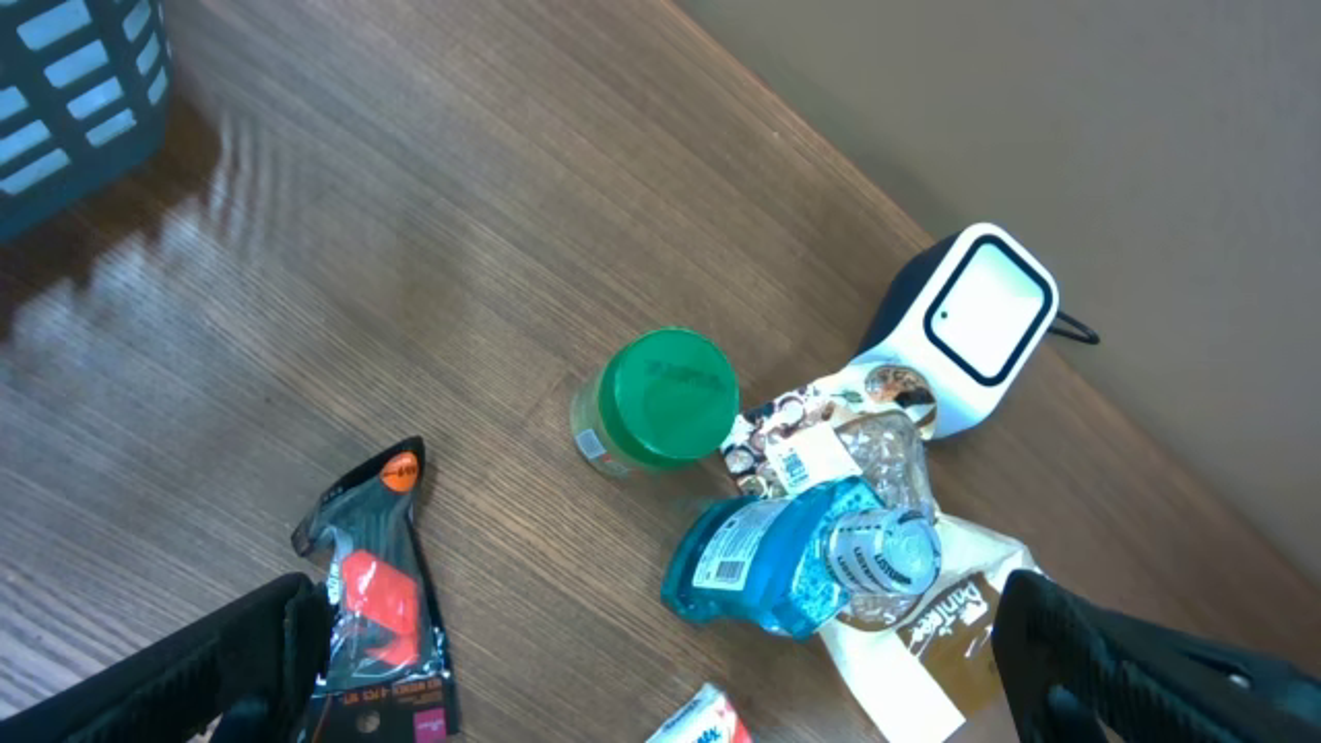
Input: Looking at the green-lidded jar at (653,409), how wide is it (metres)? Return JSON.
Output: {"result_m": 0.062}
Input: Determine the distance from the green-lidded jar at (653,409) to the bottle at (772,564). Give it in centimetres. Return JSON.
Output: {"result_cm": 8.8}
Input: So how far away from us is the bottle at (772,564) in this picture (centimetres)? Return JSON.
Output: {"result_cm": 28.2}
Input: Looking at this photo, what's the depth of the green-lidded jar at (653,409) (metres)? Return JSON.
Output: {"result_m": 0.316}
